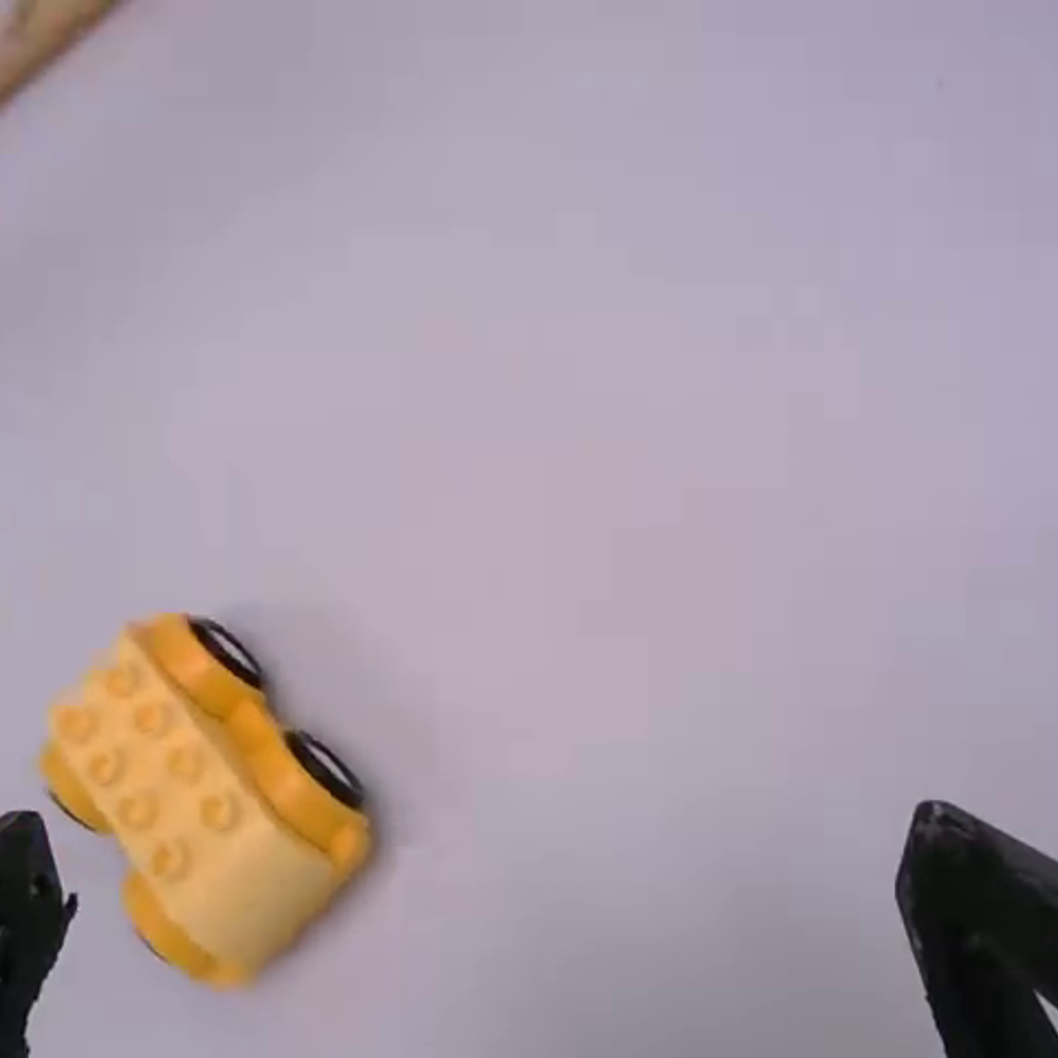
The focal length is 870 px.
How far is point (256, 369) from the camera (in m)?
0.308
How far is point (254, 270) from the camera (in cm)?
32.8
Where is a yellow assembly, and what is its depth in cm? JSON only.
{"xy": [239, 821], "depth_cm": 20.5}
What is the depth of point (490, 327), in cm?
28.9
